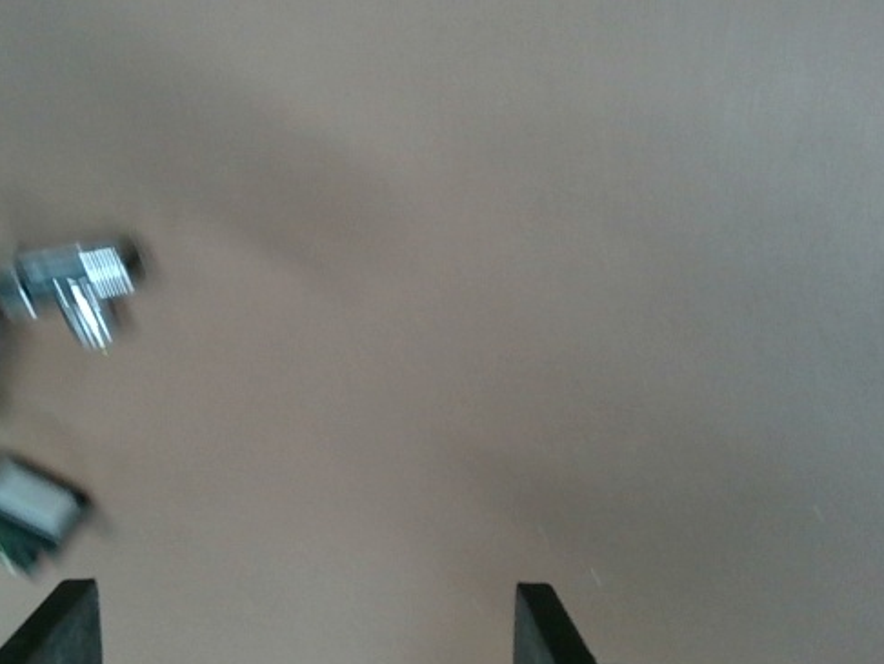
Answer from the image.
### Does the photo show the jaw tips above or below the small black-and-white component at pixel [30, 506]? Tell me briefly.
In the photo, the jaw tips are below the small black-and-white component at pixel [30, 506].

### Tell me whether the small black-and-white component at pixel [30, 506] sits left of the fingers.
Yes.

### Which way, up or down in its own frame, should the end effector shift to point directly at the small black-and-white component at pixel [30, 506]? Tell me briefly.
It's down.

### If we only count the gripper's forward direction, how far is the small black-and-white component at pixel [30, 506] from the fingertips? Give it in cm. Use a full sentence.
Along the gripper's pointing direction, the small black-and-white component at pixel [30, 506] lies ahead of the fingertips by 17.3 centimeters.

